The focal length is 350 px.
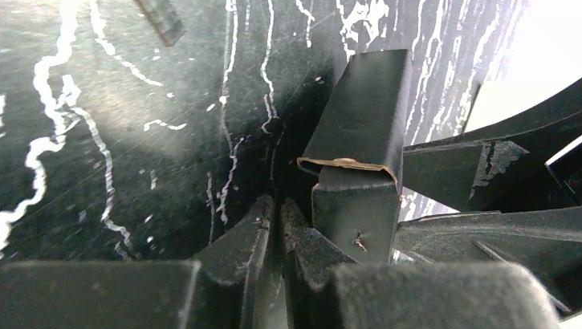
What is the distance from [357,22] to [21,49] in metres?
0.135

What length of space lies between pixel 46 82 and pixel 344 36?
4.78 inches

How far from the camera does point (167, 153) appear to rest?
0.340ft

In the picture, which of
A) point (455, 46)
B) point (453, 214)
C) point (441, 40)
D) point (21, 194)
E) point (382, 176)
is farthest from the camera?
point (455, 46)

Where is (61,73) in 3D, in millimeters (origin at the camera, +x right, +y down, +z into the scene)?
(-51, -20, 75)

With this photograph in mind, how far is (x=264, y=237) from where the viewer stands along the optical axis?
10.8 cm

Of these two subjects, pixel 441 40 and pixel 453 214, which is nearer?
pixel 453 214

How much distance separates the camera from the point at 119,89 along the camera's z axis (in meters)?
0.086

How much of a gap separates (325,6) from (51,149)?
111 mm

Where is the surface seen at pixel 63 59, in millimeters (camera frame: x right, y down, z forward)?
(-50, -23, 74)

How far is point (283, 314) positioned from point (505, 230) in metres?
0.126

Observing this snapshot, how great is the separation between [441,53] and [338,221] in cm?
22.2

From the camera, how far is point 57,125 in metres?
0.077

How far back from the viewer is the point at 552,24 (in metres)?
0.541

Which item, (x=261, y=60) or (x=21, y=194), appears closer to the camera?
(x=21, y=194)

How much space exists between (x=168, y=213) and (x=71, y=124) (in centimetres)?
4.2

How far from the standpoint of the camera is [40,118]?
0.074 m

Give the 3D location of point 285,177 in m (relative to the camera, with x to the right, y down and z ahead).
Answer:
(-0.003, 0.006, 0.158)

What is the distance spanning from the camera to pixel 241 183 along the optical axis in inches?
5.32

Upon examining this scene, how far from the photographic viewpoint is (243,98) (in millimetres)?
121

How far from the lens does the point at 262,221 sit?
112 millimetres

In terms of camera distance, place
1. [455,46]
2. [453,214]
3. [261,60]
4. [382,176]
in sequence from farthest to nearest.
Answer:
[455,46] > [453,214] > [261,60] > [382,176]

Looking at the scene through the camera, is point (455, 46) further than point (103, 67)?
Yes
